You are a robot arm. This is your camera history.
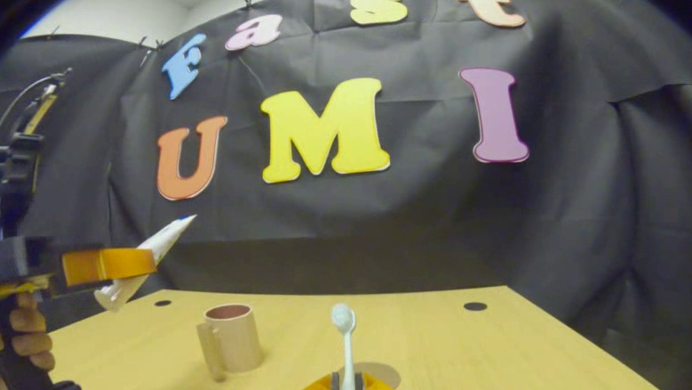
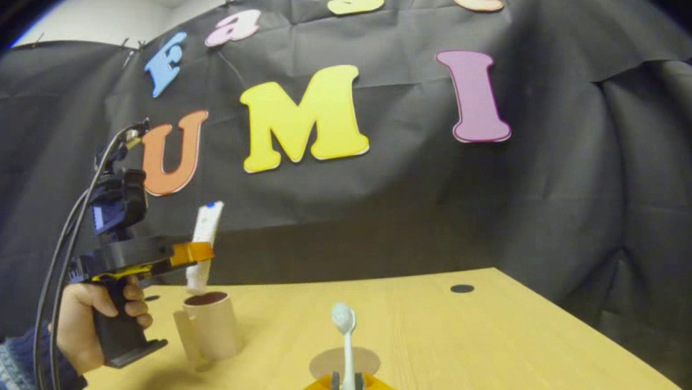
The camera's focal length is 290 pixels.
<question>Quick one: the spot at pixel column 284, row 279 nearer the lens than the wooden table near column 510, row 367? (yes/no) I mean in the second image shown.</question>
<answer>No.</answer>
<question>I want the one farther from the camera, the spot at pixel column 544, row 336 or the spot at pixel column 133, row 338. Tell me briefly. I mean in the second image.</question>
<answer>The farther one is the spot at pixel column 544, row 336.</answer>
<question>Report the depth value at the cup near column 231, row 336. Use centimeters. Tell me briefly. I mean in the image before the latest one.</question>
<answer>Maybe 32.8 centimetres.</answer>
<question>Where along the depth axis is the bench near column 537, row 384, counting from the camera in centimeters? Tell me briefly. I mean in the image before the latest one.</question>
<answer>Close to 21.1 centimetres.</answer>
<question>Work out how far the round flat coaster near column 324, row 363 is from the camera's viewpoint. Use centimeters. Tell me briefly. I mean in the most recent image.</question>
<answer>Approximately 30.9 centimetres.</answer>
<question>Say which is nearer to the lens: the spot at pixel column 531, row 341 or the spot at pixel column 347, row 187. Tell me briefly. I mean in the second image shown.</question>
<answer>The spot at pixel column 531, row 341, I think.</answer>
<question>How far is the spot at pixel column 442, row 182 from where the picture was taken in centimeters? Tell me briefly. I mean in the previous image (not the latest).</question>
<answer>It's about 67.6 centimetres away.</answer>
